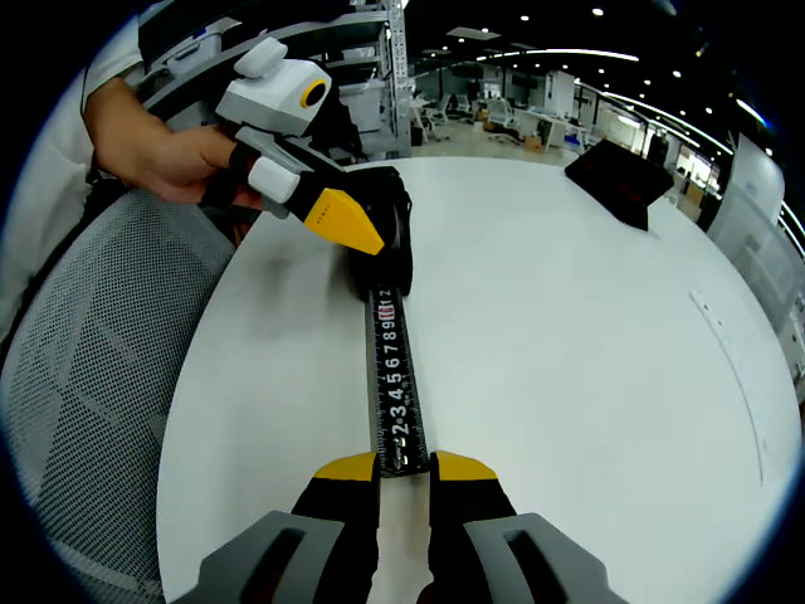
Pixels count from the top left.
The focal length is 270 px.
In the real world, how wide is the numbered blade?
1.0 in
